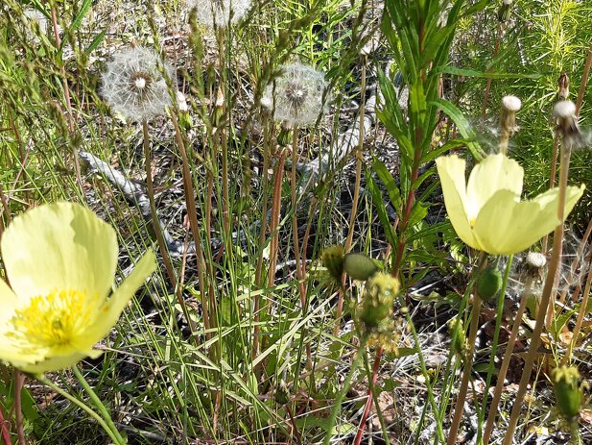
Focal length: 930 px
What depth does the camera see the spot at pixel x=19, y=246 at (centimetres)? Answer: roughly 28.7cm
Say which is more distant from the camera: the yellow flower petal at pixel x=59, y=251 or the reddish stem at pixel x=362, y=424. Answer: the reddish stem
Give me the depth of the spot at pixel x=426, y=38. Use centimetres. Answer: roughly 34.7cm
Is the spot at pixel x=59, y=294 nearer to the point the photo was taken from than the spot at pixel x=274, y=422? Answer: yes
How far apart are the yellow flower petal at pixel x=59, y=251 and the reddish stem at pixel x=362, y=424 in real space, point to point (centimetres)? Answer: roughly 15.4cm
